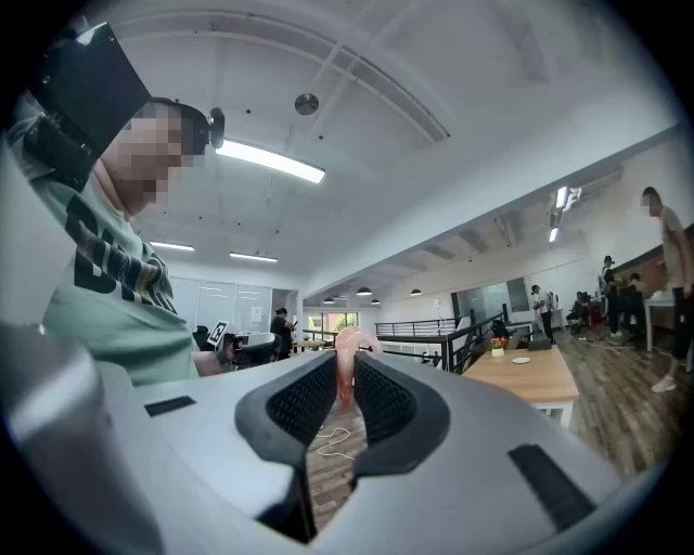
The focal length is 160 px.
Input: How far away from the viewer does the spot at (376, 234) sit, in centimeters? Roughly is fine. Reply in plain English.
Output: The spot at (376, 234) appears at a camera distance of 274 centimeters.
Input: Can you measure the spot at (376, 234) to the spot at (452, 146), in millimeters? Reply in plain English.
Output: The Euclidean distance from the spot at (376, 234) to the spot at (452, 146) measures 1726 millimeters.
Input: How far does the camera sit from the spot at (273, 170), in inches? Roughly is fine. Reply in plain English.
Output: In camera coordinates, the spot at (273, 170) has a depth of 97 inches.
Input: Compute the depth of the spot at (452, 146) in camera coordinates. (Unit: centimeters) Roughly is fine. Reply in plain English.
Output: In camera coordinates, the spot at (452, 146) has a depth of 154 centimeters.
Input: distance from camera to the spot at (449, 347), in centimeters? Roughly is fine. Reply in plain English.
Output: From the lens, the spot at (449, 347) is about 163 centimeters away.
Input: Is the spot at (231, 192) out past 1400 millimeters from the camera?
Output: yes
